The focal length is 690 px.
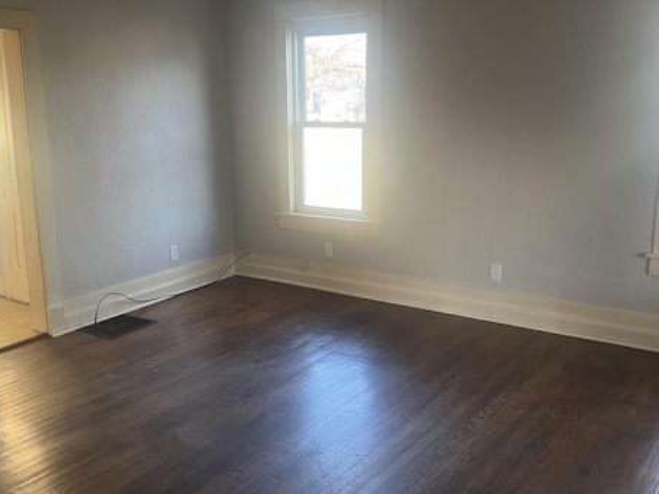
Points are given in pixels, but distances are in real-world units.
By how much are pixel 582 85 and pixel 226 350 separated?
2.70 m

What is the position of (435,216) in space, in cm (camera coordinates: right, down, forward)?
(75, -22, 491)

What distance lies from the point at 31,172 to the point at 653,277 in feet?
12.7

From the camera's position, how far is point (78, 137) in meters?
4.56

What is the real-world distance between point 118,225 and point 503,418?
3.01 m

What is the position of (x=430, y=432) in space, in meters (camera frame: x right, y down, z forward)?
(0.47, 0.87, 3.25)

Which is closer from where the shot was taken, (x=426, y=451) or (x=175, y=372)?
(x=426, y=451)

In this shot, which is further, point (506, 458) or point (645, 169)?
point (645, 169)

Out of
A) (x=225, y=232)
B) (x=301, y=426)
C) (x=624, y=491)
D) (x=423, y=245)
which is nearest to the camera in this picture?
(x=624, y=491)

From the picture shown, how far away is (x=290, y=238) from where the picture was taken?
5.70 metres

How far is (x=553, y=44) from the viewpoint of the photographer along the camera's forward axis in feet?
14.0

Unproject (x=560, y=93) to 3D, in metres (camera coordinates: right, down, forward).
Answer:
(1.41, -0.94, 4.29)

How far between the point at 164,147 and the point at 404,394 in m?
2.76

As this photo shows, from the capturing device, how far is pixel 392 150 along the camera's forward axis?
4999mm

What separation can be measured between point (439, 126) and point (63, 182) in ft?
8.43

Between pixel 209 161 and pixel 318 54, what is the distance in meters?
1.24

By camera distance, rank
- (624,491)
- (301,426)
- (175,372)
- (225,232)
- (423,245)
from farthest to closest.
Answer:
(225,232)
(423,245)
(175,372)
(301,426)
(624,491)

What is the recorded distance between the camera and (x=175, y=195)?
17.6ft

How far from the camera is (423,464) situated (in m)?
2.97

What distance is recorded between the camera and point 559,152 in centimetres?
436

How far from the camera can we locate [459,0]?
452 centimetres

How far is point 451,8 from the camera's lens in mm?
4562

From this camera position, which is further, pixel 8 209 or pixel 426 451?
pixel 8 209
